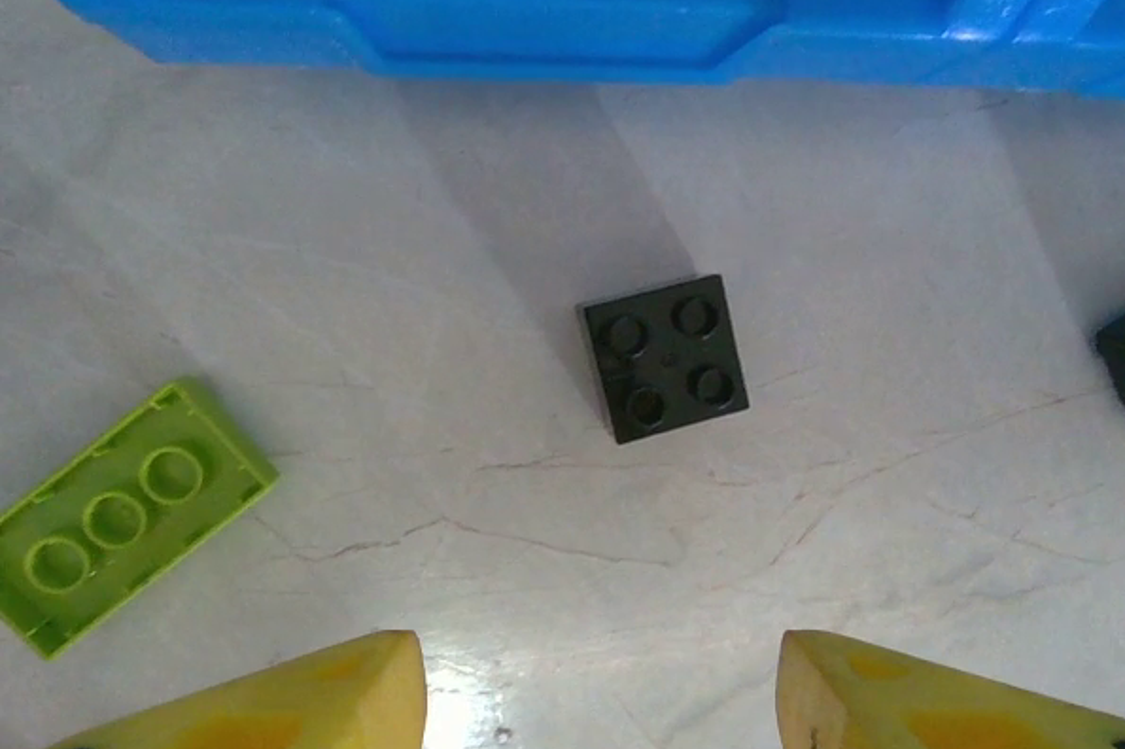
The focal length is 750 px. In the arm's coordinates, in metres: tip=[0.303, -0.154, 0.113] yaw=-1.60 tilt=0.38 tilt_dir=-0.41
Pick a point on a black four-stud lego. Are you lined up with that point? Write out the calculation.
Black four-stud lego: at (666, 356)
Spot straight below the gripper: (541, 494)
Gap right in the picture ≈ 0.027 m
Gap up in the picture ≈ 0.035 m
Picture right, in the arm's axes = (cos(yaw), sin(yaw)) = (cos(-1.60), sin(-1.60)) = (-0.029, -1.000)
Picture up, in the arm's axes = (-sin(yaw), cos(yaw)) = (1.000, -0.029)
Move = gap right · picture right + gap up · picture up = 0.027 · (-0.029, -1.000) + 0.035 · (1.000, -0.029) = (0.034, -0.028) m
Goal = tip + move = (0.303, -0.154) + (0.034, -0.028) = (0.337, -0.182) m
Length of the move = √(0.034² + (-0.028)²) = 0.044 m
Lined up (within 0.02 m)? 0.044 ≥ 0.02, so no
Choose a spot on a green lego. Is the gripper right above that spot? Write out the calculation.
Green lego: at (123, 511)
Spot straight below the gripper: (541, 494)
Gap right in the picture ≈ -0.094 m
Gap up in the picture ≈ 0.002 m
Picture right, in the arm's axes = (cos(yaw), sin(yaw)) = (cos(-1.60), sin(-1.60)) = (-0.029, -1.000)
Picture up, in the arm's axes = (-sin(yaw), cos(yaw)) = (1.000, -0.029)
Move = gap right · picture right + gap up · picture up = -0.094 · (-0.029, -1.000) + 0.002 · (1.000, -0.029) = (0.005, 0.094) m
Goal = tip + move = (0.303, -0.154) + (0.005, 0.094) = (0.308, -0.060) m
Length of the move = √(0.005² + 0.094²) = 0.094 m
Lined up (within 0.02 m)? 0.094 ≥ 0.02, so no
